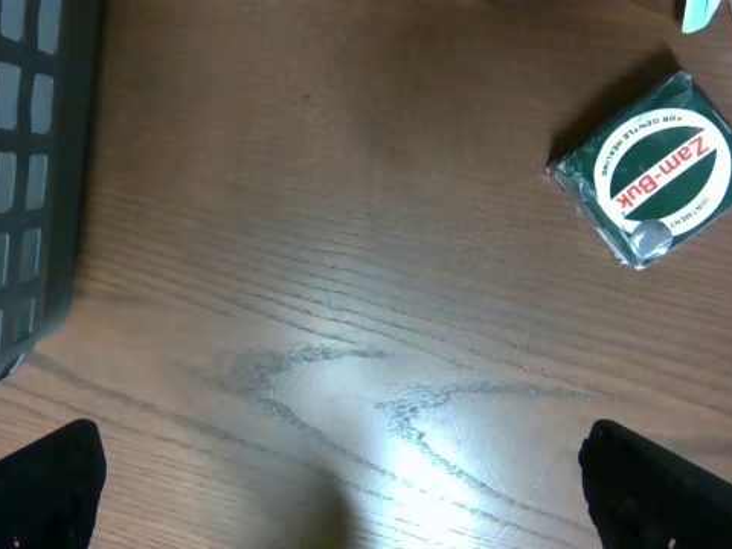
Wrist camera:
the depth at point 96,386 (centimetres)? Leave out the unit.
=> 30.4
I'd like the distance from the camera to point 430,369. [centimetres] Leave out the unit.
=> 27.5
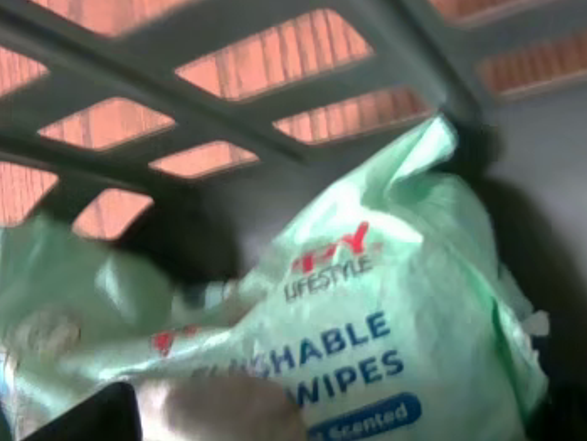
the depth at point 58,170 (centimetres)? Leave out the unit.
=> 10.7
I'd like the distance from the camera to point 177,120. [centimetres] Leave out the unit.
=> 9.3
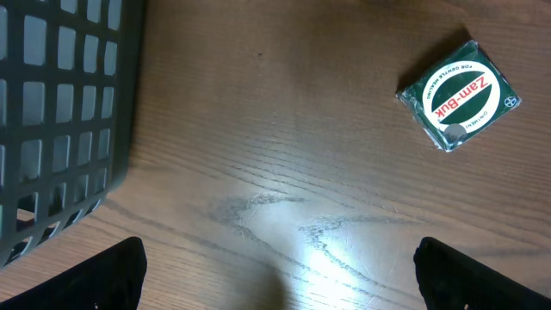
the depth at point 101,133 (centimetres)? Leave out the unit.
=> 23.5
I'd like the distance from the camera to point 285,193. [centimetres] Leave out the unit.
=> 27.8
